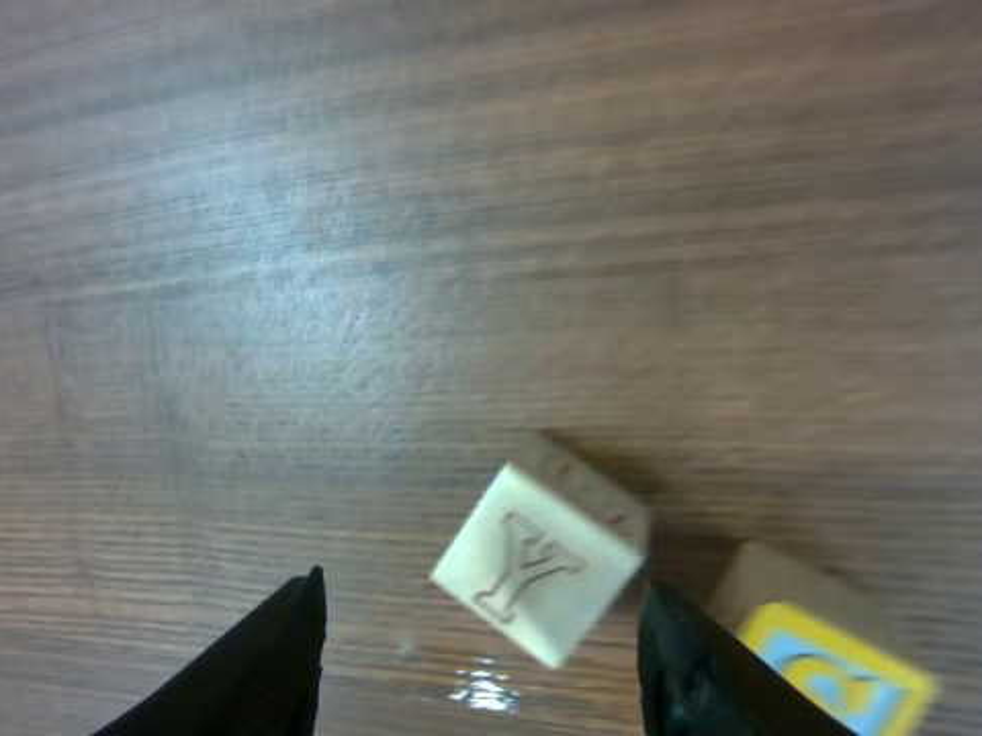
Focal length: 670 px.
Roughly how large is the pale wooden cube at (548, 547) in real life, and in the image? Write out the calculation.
Physical span: about 3.9 cm
Edge pixels: (492, 624), (600, 477)
Span in the image = sqrt((600 - 492)^2 + (624 - 477)^2) = 182 px
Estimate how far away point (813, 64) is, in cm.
13.4
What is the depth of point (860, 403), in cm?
13.8
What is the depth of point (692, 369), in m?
0.146
